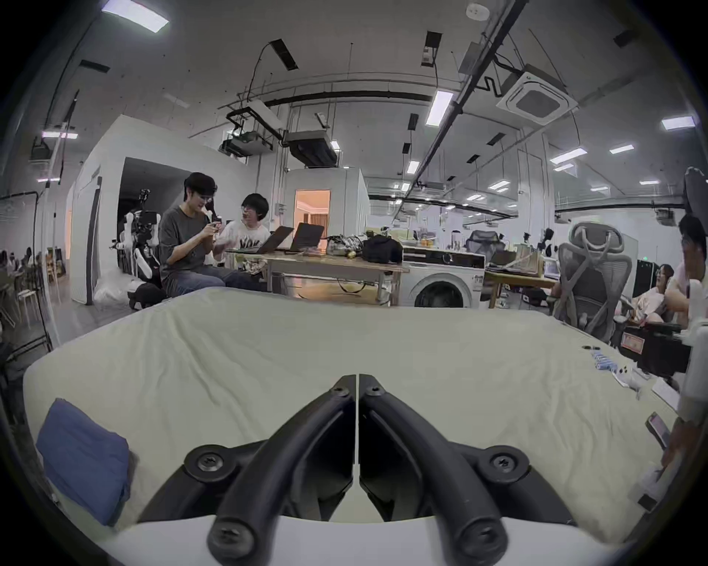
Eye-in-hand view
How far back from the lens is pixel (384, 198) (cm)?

I'd say 770.1 centimetres.

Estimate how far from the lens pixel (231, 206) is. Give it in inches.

About 182.8 inches.

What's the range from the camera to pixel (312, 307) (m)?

0.880 metres.

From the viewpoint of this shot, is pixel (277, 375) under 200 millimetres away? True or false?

False.

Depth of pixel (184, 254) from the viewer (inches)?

Approximately 42.9 inches.

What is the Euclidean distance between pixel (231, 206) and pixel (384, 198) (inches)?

Around 216.6 inches.

